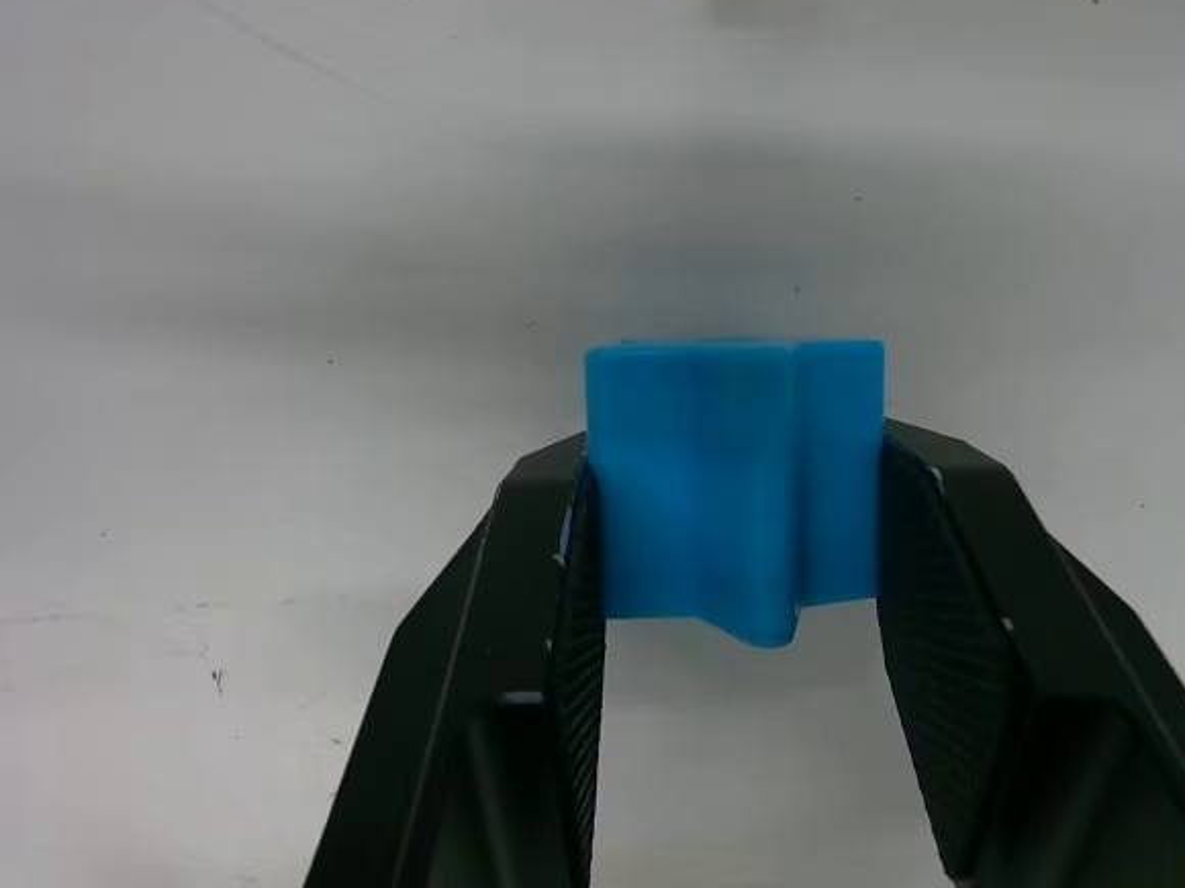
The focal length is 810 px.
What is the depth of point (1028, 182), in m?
0.103
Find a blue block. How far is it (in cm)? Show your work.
Pixel: (736, 499)
Opposite edges: (734, 341), (737, 637)
Apparent span = √((737 - 734)² + (637 - 341)²) = 296 px
Actual span ≈ 2.9 cm
Distance from the camera = focal length · actual span / apparent span = 810 · 2.9 / 296 = 7.9 cm
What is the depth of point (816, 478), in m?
0.083
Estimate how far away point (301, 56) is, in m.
0.093
